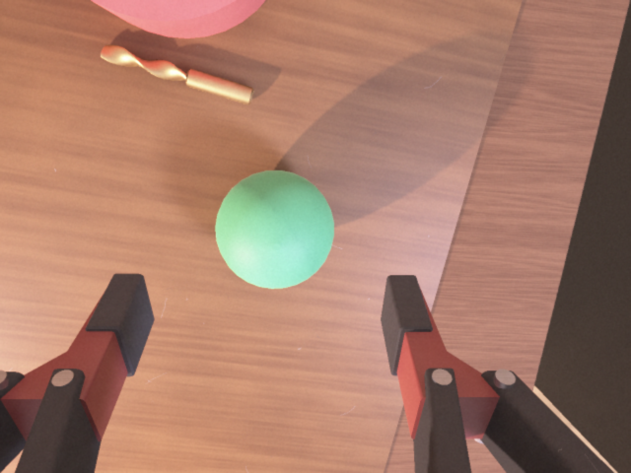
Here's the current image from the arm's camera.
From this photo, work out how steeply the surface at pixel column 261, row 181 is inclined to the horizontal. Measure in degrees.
68°.
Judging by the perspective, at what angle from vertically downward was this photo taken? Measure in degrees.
17°.
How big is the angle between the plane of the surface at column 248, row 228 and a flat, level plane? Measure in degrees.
30°.
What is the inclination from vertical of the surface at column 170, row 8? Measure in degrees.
90°.
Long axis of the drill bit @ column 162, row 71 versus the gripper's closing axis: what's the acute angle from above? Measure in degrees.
16°.
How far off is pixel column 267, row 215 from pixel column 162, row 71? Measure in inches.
4 inches.
